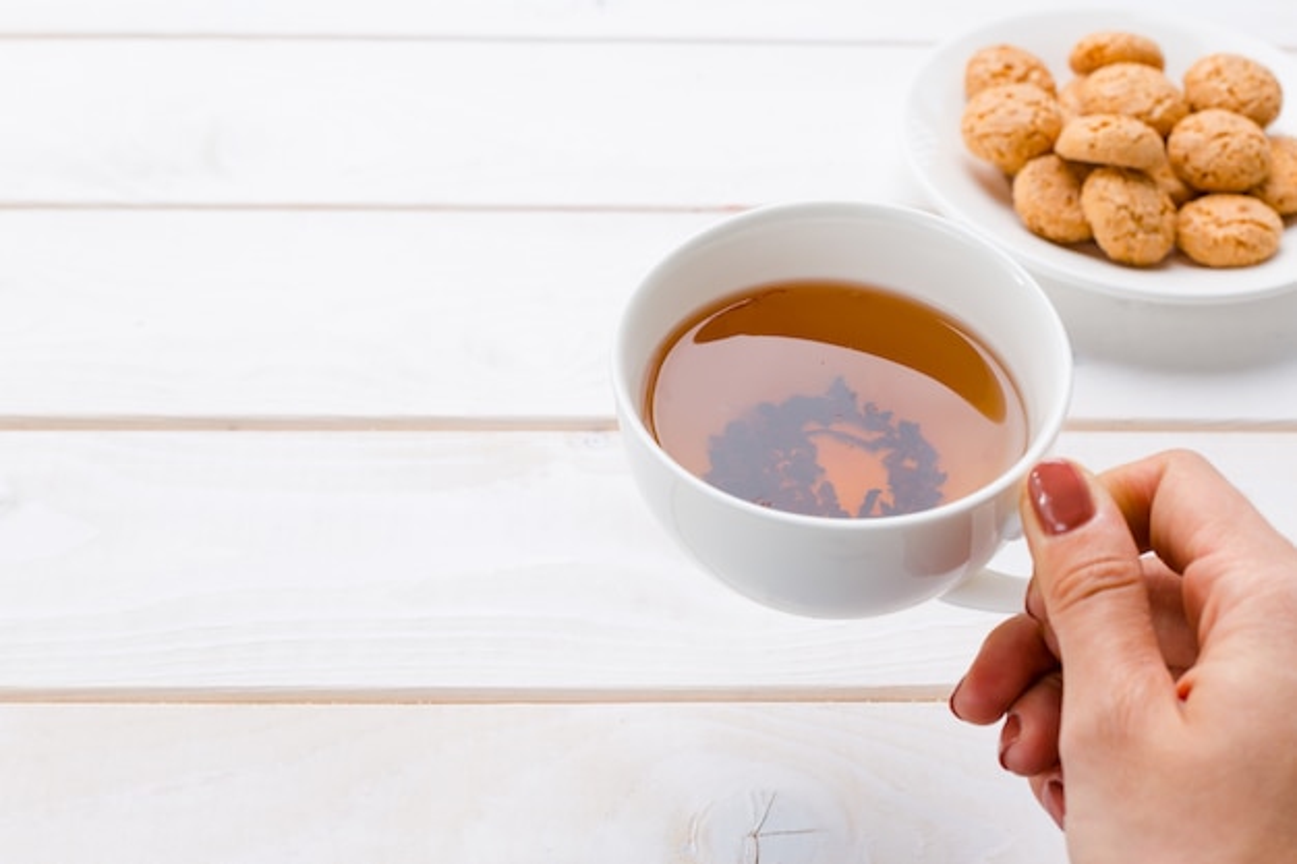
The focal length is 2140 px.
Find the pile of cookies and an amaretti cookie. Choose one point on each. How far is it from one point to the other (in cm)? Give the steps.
Pile of cookies: pixel (1136, 148), depth ≈ 63.9 cm
Amaretti cookie: pixel (1111, 141), depth ≈ 63.8 cm
Offset in the image plane ≈ 0.8 cm
Depth offset = 63.9 - 63.8 = 0.1 cm
Distance = √(offset in the image plane² + depth offset²) = √(0.8² + 0.1²) = 0.8 cm
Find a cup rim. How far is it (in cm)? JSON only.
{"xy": [838, 523], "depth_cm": 43.9}
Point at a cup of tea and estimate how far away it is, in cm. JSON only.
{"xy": [840, 405], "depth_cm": 49.9}
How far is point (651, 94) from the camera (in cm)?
72.1
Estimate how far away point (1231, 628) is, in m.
0.449
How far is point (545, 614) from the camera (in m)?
0.561
